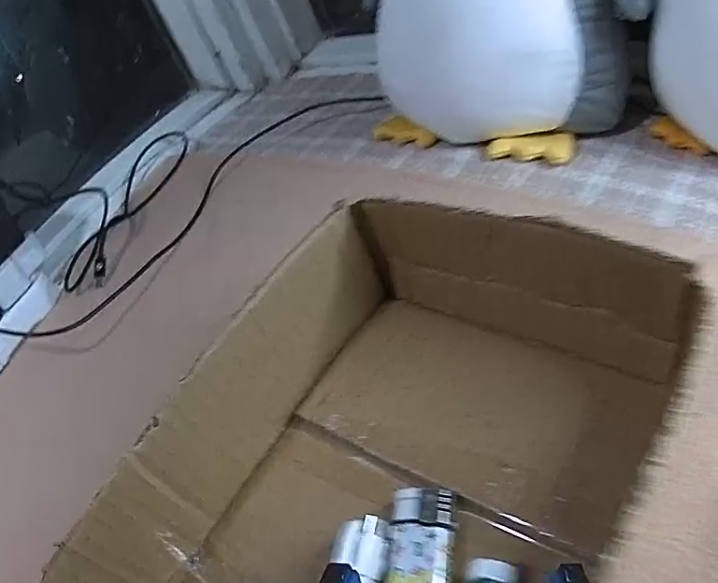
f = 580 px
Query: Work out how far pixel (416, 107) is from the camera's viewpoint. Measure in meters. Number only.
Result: 0.387
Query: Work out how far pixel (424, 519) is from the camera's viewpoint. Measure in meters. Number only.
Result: 0.193
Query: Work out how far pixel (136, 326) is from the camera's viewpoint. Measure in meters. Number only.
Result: 0.382
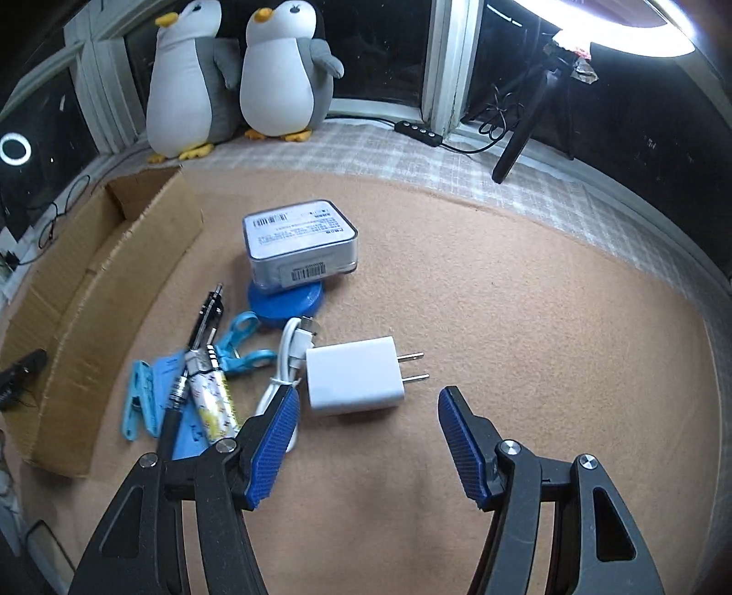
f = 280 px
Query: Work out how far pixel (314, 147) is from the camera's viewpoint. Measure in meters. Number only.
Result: 0.297
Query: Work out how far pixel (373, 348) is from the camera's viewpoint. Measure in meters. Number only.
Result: 0.143
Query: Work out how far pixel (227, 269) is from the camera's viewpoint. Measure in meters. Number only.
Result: 0.196
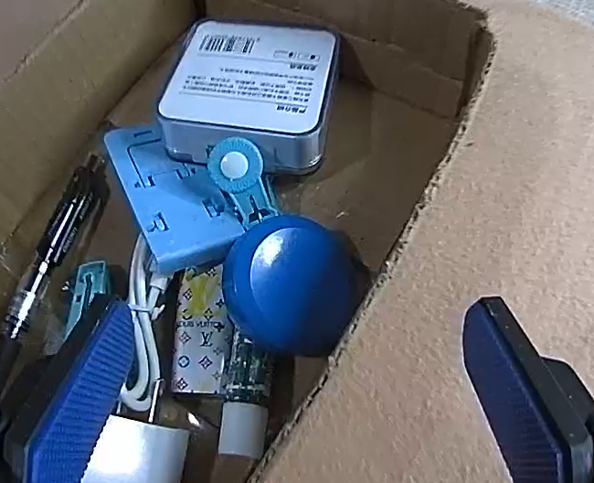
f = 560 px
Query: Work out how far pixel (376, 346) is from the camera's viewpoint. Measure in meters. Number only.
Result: 0.212
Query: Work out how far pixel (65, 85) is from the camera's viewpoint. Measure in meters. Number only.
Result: 0.232
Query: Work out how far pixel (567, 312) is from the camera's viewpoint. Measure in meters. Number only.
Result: 0.206
